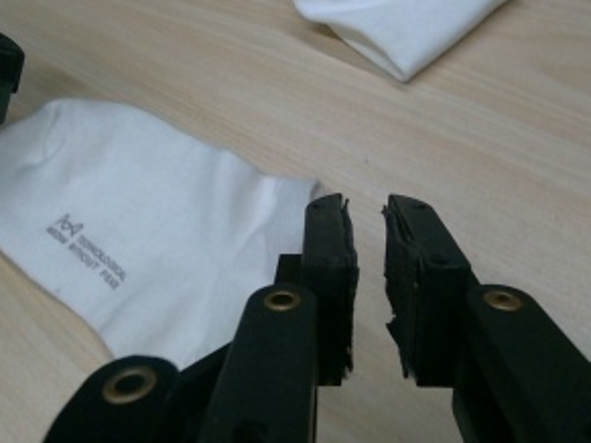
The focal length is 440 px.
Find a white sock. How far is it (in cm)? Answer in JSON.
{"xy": [139, 220], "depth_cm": 17.4}
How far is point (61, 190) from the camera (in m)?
0.19
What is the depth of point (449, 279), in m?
0.07
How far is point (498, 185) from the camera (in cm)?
16.3
